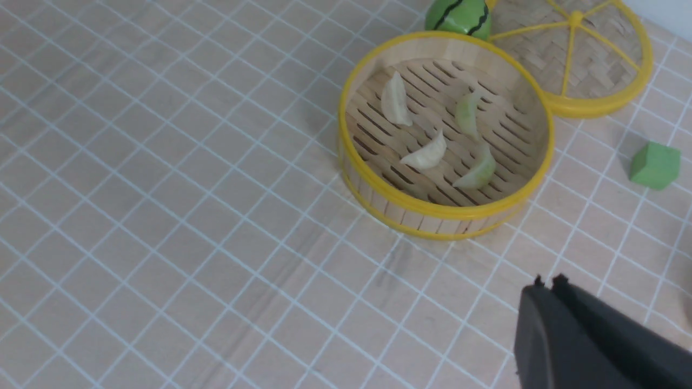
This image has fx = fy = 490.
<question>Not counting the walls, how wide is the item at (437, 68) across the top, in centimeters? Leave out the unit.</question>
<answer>21.0</answer>
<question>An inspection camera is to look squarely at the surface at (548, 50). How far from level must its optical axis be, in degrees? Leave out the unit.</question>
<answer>80</answer>
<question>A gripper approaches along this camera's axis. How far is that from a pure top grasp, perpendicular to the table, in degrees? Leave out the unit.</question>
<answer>26</answer>
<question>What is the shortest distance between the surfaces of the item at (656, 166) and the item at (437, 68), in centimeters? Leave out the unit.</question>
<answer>11.0</answer>
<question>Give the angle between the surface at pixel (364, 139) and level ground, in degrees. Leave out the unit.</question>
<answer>10</answer>
